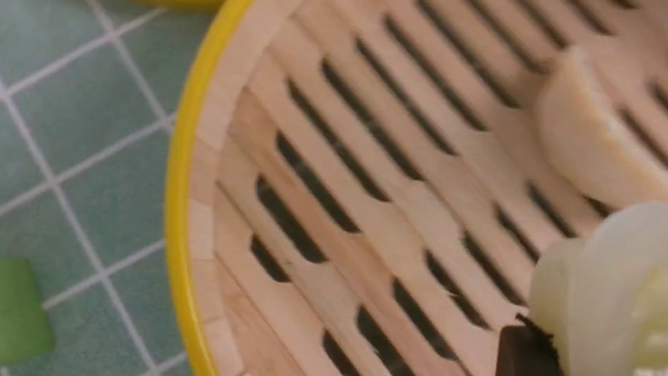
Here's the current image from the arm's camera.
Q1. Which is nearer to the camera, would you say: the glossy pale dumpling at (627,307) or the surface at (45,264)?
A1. The glossy pale dumpling at (627,307)

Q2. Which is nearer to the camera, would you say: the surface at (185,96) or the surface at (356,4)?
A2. The surface at (185,96)

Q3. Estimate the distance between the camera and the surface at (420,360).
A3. Around 0.201 m

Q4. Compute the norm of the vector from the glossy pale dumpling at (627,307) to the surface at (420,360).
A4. Around 0.107 m

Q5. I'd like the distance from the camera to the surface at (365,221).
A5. Around 0.210 m

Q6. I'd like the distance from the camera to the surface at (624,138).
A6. Around 0.201 m

